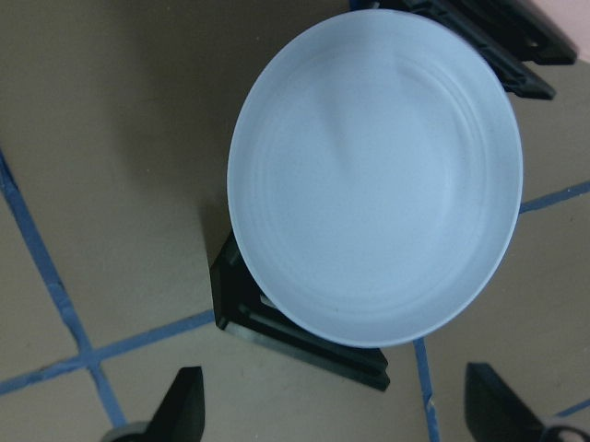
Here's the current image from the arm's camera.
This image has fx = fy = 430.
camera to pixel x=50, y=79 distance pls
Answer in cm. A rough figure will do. 23
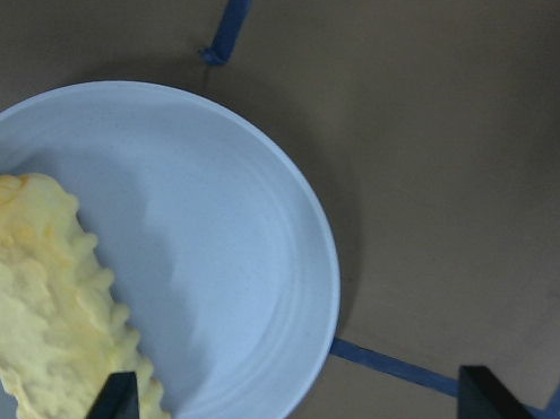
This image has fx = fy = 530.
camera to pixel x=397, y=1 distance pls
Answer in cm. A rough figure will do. 24
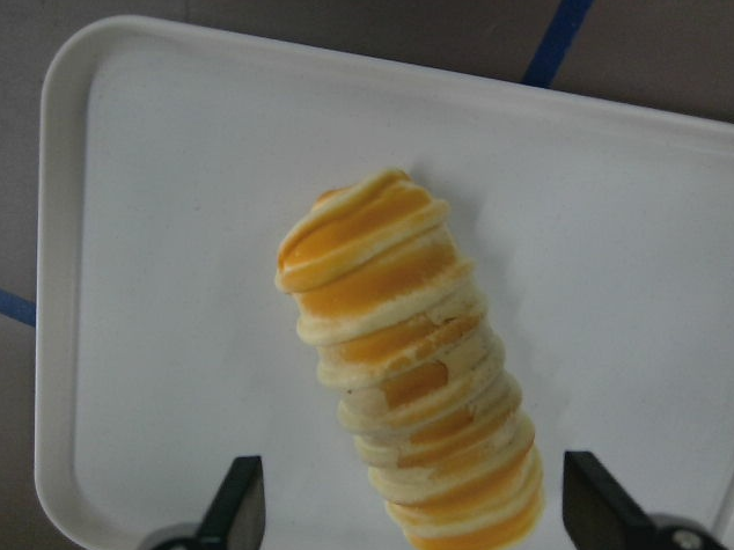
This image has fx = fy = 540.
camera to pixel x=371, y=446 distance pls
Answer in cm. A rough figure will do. 19
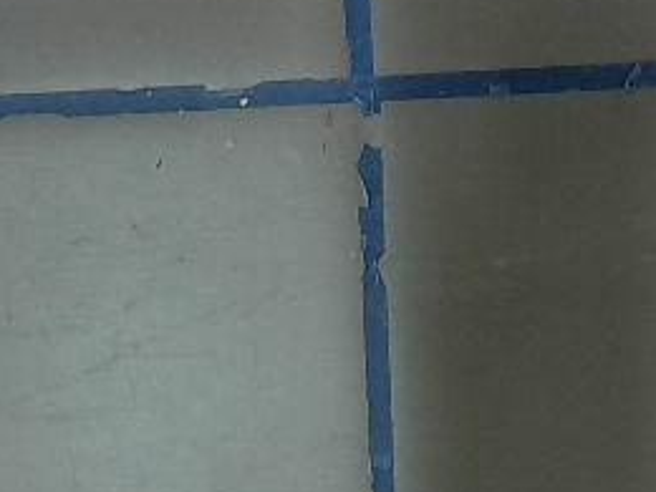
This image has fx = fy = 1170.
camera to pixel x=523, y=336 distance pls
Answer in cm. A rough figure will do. 48
